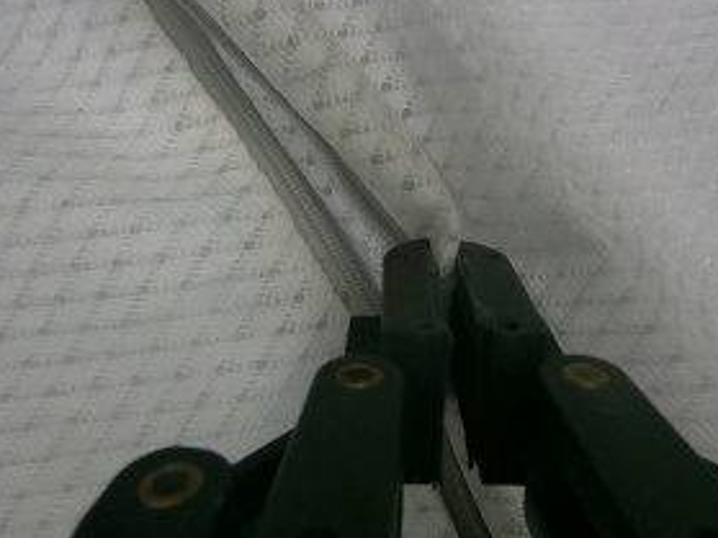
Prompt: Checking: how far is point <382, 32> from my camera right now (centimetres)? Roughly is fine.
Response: Approx. 13 centimetres

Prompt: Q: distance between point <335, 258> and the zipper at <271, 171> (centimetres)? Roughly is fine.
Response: Approx. 2 centimetres

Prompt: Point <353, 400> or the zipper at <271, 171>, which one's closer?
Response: Point <353, 400>

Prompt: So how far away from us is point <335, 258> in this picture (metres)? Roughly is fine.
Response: Approx. 0.11 metres

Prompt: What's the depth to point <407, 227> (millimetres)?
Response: Approx. 109 millimetres

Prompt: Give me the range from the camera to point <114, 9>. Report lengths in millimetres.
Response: Approx. 113 millimetres

